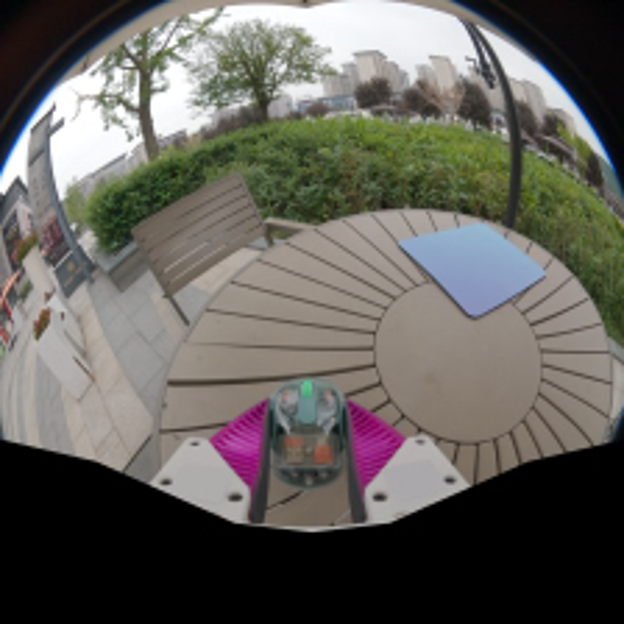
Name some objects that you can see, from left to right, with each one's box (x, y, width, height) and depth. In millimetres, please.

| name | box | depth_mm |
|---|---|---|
| brown wooden bench | [131, 173, 181, 153] | 749 |
| blue mouse pad | [398, 223, 148, 95] | 342 |

